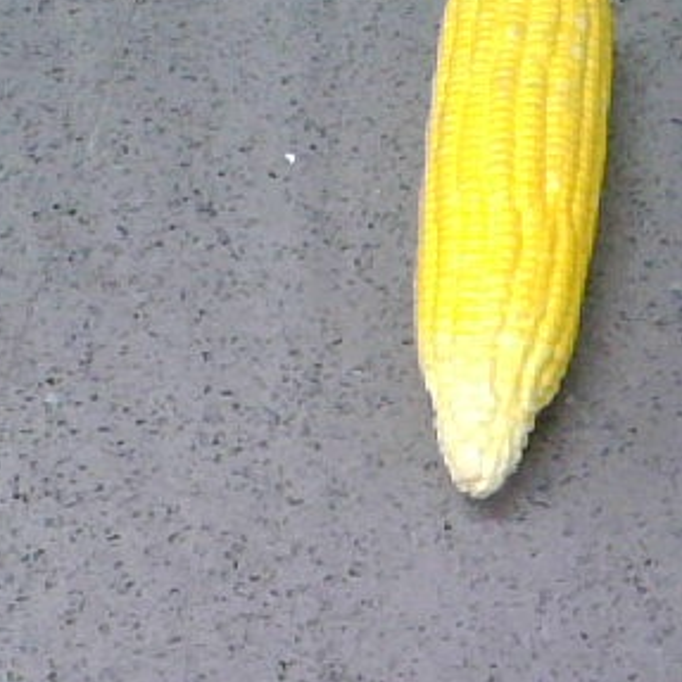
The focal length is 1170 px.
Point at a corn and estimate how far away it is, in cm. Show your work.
Pixel: (528, 34)
Endpoints: (422, 211), (595, 228)
Span in the image = √((595 - 422)² + (228 - 211)²) = 174 px
True span ≈ 4.6 cm
Depth = focal length × true span / span in the image = 1170 × 4.6 / 174 = 30.9 cm
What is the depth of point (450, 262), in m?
0.296
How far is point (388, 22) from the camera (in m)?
0.402
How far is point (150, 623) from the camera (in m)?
0.284
